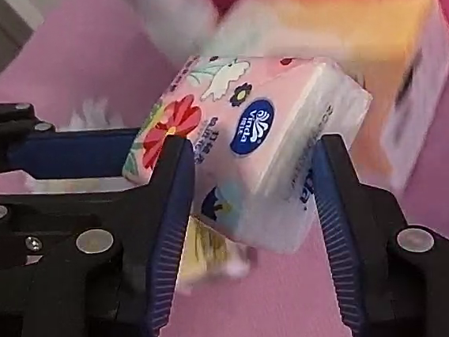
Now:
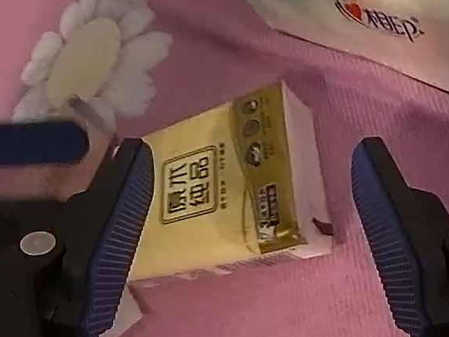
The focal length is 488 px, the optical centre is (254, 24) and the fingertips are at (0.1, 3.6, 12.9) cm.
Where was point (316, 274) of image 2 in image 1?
[244, 290]
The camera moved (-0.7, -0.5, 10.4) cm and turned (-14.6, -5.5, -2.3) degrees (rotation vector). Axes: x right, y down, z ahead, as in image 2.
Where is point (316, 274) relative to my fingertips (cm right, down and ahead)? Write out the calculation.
In image 1: (244, 290)
Lens distortion: too large to triangulate
Estimated depth ≈ 13.0 cm
Right of the camera ≈ 1.8 cm
Down from the camera ≈ 7.4 cm
From the fingertips = (right, down, depth) − fingertips = (1.8, 7.4, 13.0) − (0.1, 3.6, 12.9) = (1.7, 3.8, 0.1) cm
Is that point where the fingertips would close? no
